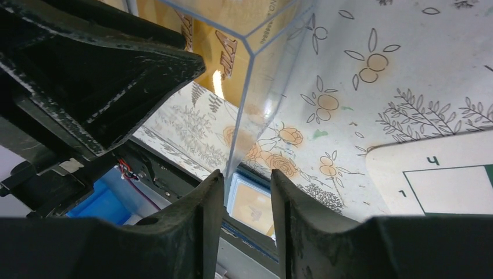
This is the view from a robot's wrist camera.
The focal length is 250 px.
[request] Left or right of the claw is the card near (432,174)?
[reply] right
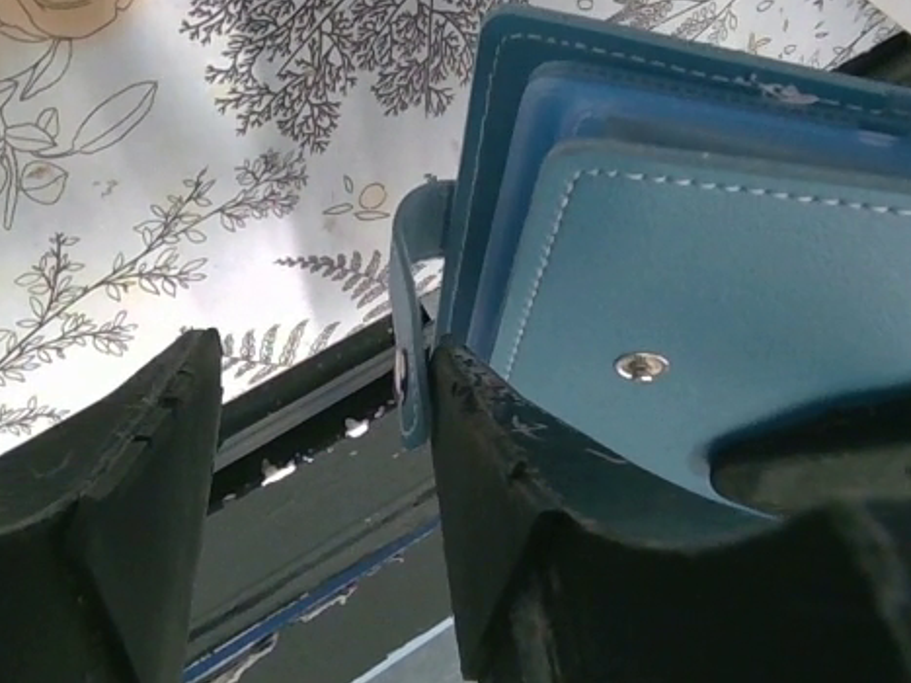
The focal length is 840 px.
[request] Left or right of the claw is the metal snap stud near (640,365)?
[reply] right
